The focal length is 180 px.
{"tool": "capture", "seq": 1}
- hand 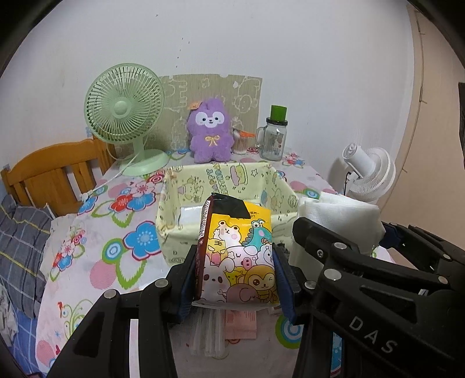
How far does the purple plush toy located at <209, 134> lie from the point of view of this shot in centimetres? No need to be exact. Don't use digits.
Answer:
Fifty-one centimetres
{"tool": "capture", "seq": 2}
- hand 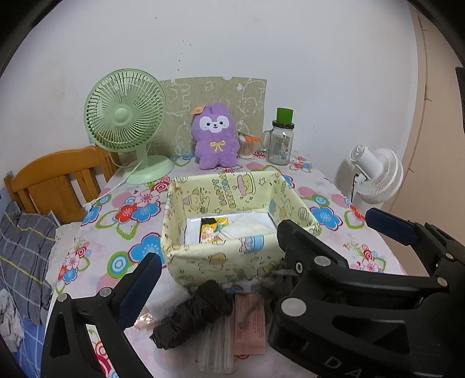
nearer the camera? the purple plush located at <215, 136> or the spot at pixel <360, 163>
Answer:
The purple plush located at <215, 136>
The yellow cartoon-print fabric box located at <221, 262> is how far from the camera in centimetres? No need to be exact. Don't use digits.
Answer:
Twenty centimetres
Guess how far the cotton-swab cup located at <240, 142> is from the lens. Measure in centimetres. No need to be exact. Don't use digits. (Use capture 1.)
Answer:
Fifty-nine centimetres
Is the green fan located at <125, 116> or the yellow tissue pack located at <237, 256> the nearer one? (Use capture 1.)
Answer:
The yellow tissue pack
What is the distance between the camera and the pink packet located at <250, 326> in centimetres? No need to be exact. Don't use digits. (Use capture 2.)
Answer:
Nineteen centimetres
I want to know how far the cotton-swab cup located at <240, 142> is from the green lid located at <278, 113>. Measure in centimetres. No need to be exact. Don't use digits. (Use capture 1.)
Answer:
Sixteen centimetres
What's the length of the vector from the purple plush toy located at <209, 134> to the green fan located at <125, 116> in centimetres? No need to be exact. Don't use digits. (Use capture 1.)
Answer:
Twenty-six centimetres
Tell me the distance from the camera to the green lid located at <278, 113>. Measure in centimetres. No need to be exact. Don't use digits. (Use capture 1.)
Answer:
Fifty centimetres
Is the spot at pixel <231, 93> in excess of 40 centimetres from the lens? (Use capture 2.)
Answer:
Yes
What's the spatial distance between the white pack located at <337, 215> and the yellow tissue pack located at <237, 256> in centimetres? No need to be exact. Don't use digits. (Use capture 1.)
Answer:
Seven centimetres
